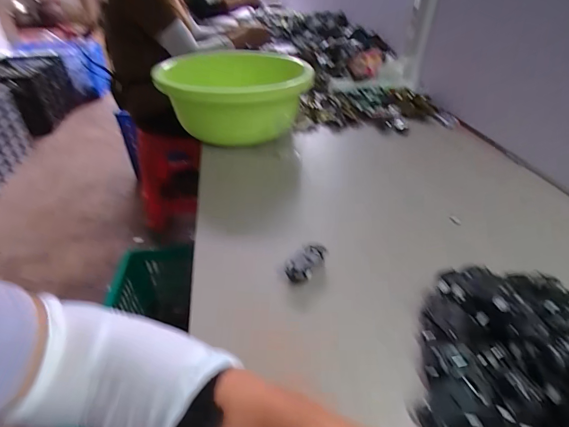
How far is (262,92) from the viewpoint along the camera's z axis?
539 mm

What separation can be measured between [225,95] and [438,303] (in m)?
0.435

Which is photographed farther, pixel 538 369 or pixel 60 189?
pixel 60 189

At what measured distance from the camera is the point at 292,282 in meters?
0.382

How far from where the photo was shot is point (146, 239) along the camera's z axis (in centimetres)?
148.2

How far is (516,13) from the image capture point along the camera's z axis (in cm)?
84.3

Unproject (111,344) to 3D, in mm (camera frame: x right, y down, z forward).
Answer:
(-127, 96, 238)

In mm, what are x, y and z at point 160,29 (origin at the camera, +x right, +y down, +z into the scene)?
(-456, -681, 1199)

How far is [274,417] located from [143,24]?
1445 mm

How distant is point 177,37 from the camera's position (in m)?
1.154

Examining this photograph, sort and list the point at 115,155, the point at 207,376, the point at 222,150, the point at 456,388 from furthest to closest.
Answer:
1. the point at 115,155
2. the point at 222,150
3. the point at 456,388
4. the point at 207,376

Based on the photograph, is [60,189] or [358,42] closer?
[358,42]

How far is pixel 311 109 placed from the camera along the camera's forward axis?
0.791 metres

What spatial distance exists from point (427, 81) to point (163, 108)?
882mm

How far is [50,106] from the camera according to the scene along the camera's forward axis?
7.461ft

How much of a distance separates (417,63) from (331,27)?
1.175ft

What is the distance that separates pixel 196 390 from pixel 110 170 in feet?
6.757

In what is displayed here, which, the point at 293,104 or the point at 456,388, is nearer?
the point at 456,388

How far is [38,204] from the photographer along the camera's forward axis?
70.02 inches

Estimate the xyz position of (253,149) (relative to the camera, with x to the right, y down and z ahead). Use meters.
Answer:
(-0.063, -0.130, 0.654)

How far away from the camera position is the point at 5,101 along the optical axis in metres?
1.884

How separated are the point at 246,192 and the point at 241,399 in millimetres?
591

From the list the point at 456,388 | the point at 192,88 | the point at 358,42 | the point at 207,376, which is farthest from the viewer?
the point at 358,42
